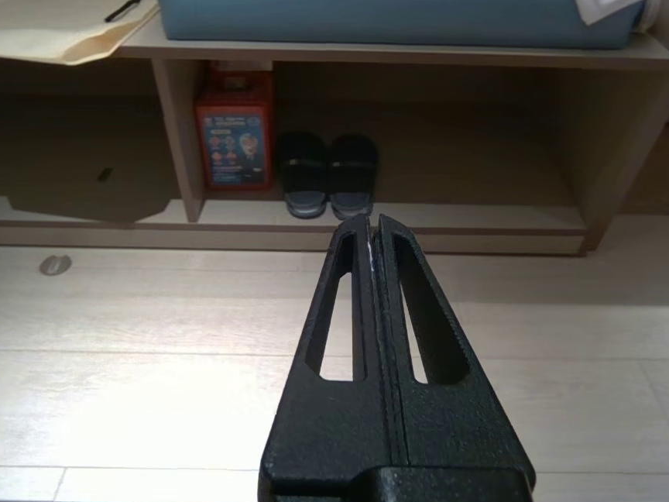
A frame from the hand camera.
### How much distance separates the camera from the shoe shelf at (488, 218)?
102.2 cm

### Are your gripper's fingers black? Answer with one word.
Yes

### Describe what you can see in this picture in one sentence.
My black gripper points toward a low wooden shelf holding a pair of dark slippers and a red box, with a pale plank floor in front and a blue object resting above.

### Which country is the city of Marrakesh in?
Marrakesh is in Morocco.

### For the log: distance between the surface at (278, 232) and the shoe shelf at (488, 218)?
42.5 cm

